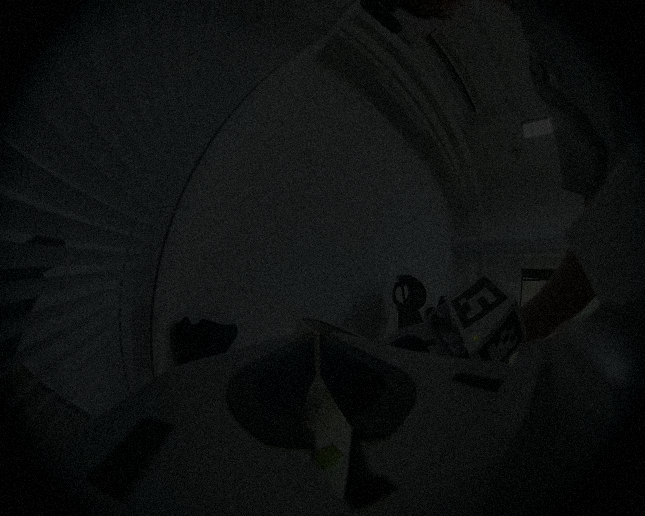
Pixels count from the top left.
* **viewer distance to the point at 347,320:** 0.826 meters
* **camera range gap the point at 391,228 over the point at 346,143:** 0.214 meters
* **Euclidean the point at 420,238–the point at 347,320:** 1.155 meters
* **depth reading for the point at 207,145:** 0.224 meters
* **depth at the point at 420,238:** 1.356 meters
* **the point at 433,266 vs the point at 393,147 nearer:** the point at 393,147
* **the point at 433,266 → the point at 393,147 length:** 1.385 meters
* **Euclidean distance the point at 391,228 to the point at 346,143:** 0.681 meters
